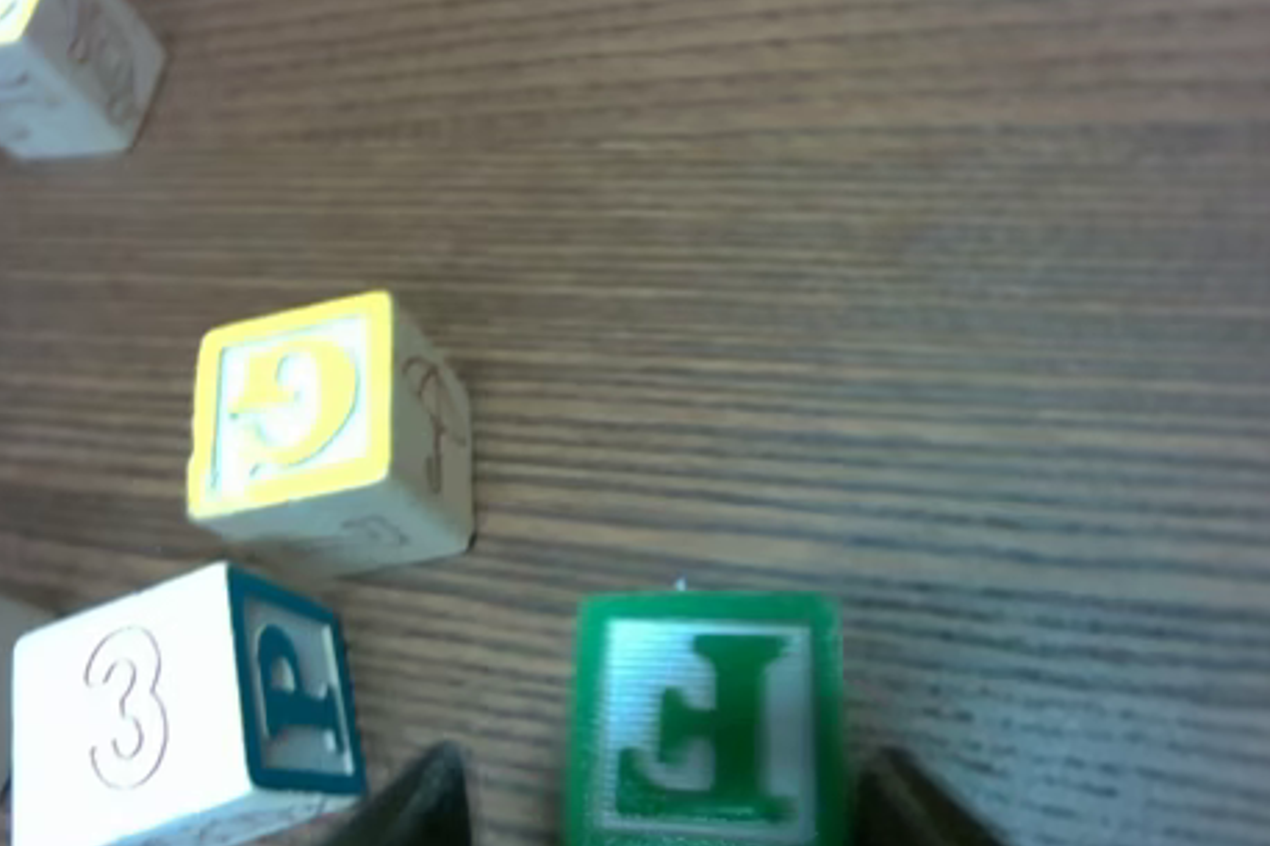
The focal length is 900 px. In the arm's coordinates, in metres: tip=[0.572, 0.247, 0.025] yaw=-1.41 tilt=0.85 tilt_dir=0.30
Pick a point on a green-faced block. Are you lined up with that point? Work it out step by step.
Green-faced block: at (700, 739)
Where the gripper would land if lowered straight down: (654, 795)
Offset right in the picture ≈ 0.005 m
Offset up in the picture ≈ 0.005 m
Picture right, in the arm's axes = (cos(yaw), sin(yaw)) = (cos(-1.41), sin(-1.41)) = (0.160, -0.987)
Picture up, in the arm's axes = (-sin(yaw), cos(yaw)) = (0.987, 0.160)
Move = offset right × picture right + offset up × picture up = 0.005 × (0.160, -0.987) + 0.005 × (0.987, 0.160) = (0.006, -0.004) m
New position = tip + move = (0.572, 0.247) + (0.006, -0.004) = (0.578, 0.243) m
Distance to move = √(0.006² + (-0.004)²) = 0.007 m
Lined up (within 0.02 m)? 0.007 < 0.02, so yes
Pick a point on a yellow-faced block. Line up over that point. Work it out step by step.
Yellow-faced block: at (320, 428)
Where the gripper would land if lowered straight down: (654, 795)
Offset right in the picture ≈ -0.045 m
Offset up in the picture ≈ 0.047 m
Picture right, in the arm's axes = (cos(yaw), sin(yaw)) = (cos(-1.41), sin(-1.41)) = (0.160, -0.987)
Picture up, in the arm's axes = (-sin(yaw), cos(yaw)) = (0.987, 0.160)
Move = offset right × picture right + offset up × picture up = -0.045 × (0.160, -0.987) + 0.047 × (0.987, 0.160) = (0.039, 0.052) m
New position = tip + move = (0.572, 0.247) + (0.039, 0.052) = (0.611, 0.299) m
Distance to move = √(0.039² + 0.052²) = 0.065 m
Lined up before moving (within 0.02 m)? 0.065 ≥ 0.02, so no
